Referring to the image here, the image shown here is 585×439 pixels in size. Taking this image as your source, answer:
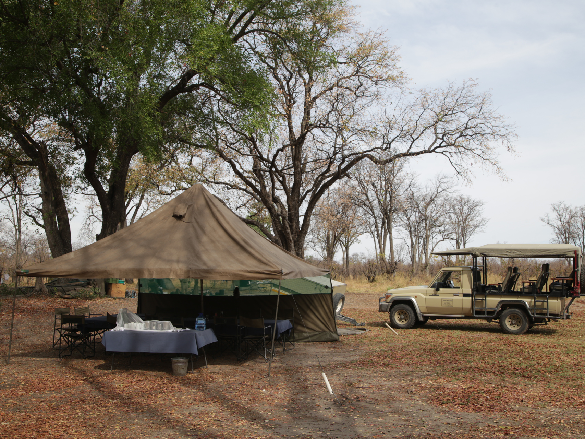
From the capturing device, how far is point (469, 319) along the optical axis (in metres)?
15.7

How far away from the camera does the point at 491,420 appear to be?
550 centimetres

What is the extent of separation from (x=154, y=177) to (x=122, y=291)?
7612 millimetres

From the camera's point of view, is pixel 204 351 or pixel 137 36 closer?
pixel 204 351

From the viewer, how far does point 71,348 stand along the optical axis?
30.7 ft

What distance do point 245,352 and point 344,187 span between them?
3352 cm

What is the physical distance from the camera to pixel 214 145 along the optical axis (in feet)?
66.7

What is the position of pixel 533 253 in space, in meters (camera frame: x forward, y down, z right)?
(12.14, 0.86, 6.17)

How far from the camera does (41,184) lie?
68.3ft

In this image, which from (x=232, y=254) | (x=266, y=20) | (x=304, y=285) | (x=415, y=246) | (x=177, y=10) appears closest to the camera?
(x=232, y=254)

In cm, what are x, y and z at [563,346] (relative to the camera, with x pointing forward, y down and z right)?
(1048, 281, 599)

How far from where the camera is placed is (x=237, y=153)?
24464 millimetres

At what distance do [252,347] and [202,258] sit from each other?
3.18 metres

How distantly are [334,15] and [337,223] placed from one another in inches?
1057

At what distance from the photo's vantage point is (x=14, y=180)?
1031 inches

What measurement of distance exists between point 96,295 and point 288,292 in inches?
541

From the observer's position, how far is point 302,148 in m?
26.7

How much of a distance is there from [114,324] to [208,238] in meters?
2.50

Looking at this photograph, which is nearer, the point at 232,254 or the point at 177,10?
the point at 232,254

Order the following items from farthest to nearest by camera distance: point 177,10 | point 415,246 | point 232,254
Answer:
1. point 415,246
2. point 177,10
3. point 232,254

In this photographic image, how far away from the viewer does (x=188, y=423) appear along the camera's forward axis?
17.8 feet

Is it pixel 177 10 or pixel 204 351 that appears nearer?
pixel 204 351

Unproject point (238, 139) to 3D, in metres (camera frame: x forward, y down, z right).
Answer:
(22.49, -3.78, -2.56)
